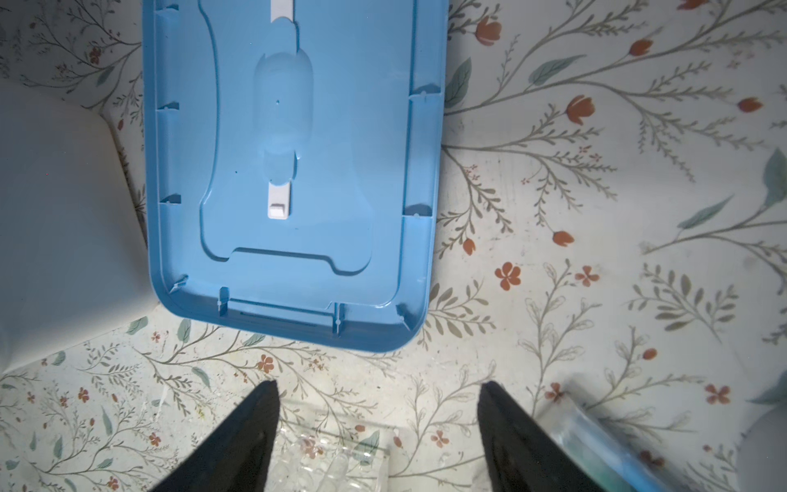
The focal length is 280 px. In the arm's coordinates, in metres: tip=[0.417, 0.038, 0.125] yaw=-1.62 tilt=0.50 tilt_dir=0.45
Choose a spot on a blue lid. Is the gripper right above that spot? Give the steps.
Blue lid: at (298, 170)
Spot straight below the gripper: (413, 308)
Error right in the picture ≈ -0.090 m
Error up in the picture ≈ 0.097 m
Picture right, in the arm's axes = (cos(yaw), sin(yaw)) = (cos(-1.62), sin(-1.62)) = (-0.049, -0.999)
Picture up, in the arm's axes = (-sin(yaw), cos(yaw)) = (0.999, -0.049)
Move = error right × picture right + error up × picture up = -0.090 × (-0.049, -0.999) + 0.097 × (0.999, -0.049) = (0.101, 0.085) m
New position = tip + move = (0.417, 0.038) + (0.101, 0.085) = (0.518, 0.123) m
Distance to move = √(0.101² + 0.085²) = 0.132 m
Lined up (within 0.02 m)? 0.132 ≥ 0.02, so no
